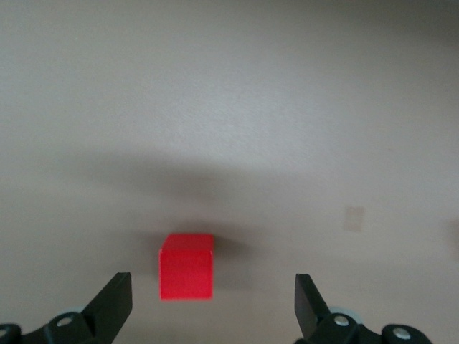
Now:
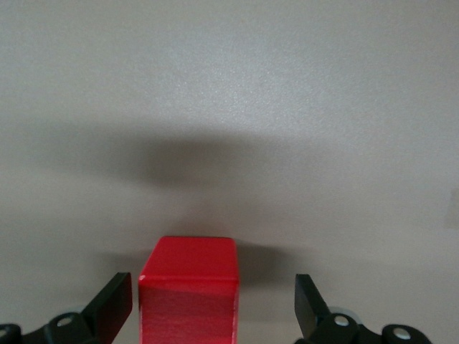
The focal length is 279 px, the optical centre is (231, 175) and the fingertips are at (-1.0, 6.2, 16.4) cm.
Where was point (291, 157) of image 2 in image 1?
[258, 181]
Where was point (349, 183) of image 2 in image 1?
[291, 200]
